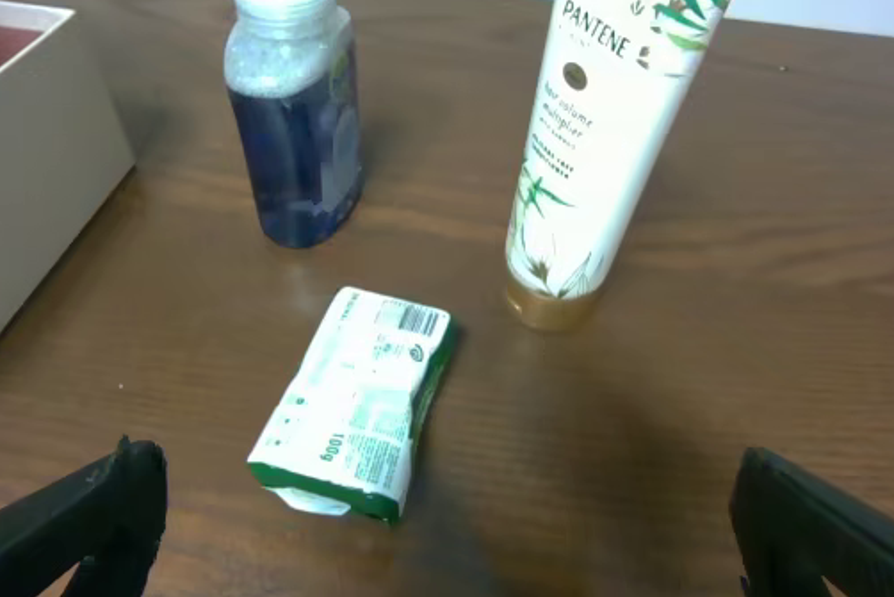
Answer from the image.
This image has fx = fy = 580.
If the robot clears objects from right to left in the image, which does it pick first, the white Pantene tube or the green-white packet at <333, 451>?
the white Pantene tube

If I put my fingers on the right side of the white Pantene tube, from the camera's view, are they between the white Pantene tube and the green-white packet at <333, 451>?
no

